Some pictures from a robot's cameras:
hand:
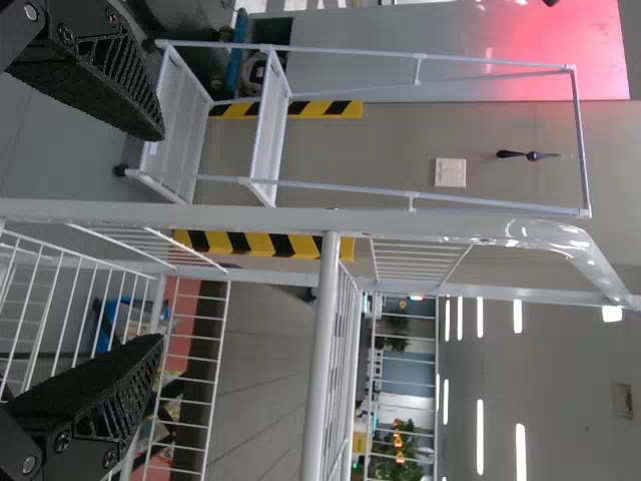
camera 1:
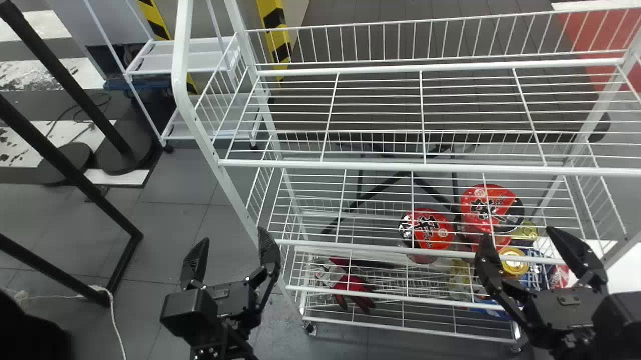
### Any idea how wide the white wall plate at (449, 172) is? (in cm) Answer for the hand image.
13 centimeters

